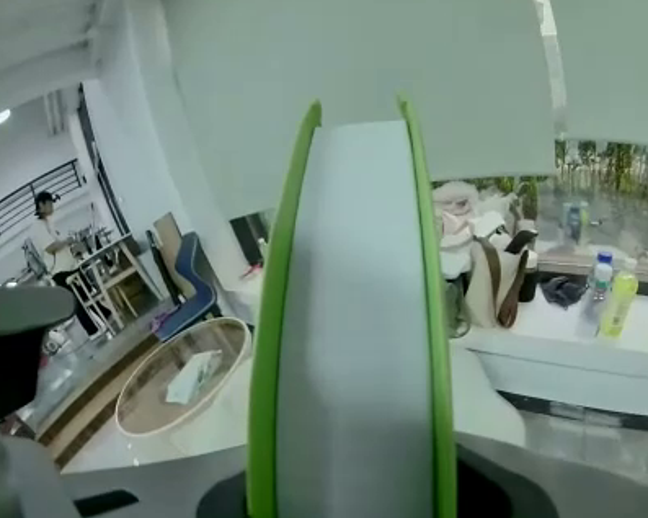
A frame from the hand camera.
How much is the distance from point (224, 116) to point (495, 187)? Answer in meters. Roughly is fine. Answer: ~1.36 m
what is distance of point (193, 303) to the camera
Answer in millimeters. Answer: ~1545 mm
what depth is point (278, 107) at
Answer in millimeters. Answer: ~978 mm
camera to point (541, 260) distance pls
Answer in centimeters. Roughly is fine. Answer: ~71 cm
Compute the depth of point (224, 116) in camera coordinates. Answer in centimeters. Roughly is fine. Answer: ~122 cm
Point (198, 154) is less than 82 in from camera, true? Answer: yes
